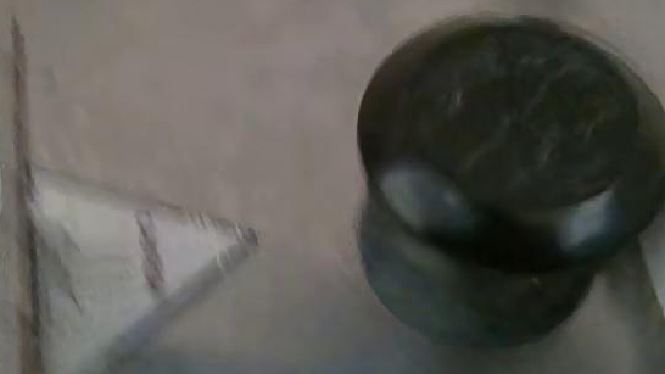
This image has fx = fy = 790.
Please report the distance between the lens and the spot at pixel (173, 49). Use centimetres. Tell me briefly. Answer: The spot at pixel (173, 49) sits about 16.7 centimeters away.
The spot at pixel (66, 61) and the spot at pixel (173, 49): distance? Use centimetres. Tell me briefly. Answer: approx 2.3 centimeters
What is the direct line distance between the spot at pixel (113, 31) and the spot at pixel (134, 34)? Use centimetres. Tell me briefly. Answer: Just about 0.5 centimeters.
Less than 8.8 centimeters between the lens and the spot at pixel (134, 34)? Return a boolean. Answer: false
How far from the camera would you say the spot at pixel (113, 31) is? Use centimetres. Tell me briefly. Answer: Close to 16.8 centimeters.
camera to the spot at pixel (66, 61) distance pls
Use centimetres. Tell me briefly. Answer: About 16.3 centimeters from the camera.
